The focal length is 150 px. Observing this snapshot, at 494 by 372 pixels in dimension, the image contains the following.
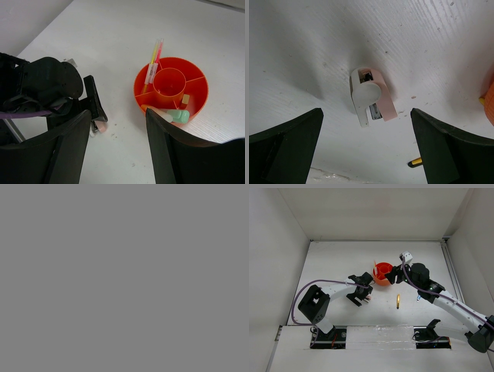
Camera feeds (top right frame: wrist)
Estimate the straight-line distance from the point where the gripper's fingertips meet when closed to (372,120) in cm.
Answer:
4.8

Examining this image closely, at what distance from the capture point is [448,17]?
122mm

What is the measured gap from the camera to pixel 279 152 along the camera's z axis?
8.2 cm

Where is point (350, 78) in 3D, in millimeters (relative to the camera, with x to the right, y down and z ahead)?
(-21, -15, 143)

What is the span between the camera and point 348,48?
0.412 ft

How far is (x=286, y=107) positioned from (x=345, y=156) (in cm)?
13.6

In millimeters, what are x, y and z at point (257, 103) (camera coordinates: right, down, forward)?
(-116, 9, 148)

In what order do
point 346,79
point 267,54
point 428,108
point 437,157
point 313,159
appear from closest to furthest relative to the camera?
point 437,157
point 267,54
point 346,79
point 428,108
point 313,159

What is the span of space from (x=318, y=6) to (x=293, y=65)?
0.054 meters

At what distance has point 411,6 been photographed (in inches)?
4.39

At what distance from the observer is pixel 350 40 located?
0.399 ft

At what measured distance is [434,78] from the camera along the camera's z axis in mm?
163

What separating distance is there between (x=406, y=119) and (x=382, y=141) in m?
0.056

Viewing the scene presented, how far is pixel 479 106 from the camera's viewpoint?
0.211 metres

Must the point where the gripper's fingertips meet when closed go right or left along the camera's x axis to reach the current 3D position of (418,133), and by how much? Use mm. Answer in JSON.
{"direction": "right", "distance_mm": 45}

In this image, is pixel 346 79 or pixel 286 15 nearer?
pixel 286 15

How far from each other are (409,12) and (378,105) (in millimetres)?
83

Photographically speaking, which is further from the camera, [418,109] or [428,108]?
[428,108]

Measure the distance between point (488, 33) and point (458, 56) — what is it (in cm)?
3.0

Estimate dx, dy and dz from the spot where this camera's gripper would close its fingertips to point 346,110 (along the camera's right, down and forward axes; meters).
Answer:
(-0.025, 0.003, 0.026)

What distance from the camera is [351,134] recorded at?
208mm

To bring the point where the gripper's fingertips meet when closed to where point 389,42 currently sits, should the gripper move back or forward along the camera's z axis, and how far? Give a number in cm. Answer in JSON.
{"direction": "back", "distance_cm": 2.2}

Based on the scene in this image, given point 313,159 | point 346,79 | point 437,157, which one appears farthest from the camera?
point 313,159

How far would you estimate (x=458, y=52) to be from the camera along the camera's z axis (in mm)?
145

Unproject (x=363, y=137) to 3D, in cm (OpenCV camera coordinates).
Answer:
(-1.3, 6.3, 21.7)

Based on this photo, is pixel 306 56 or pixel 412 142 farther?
pixel 412 142

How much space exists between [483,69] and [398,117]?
0.366 ft
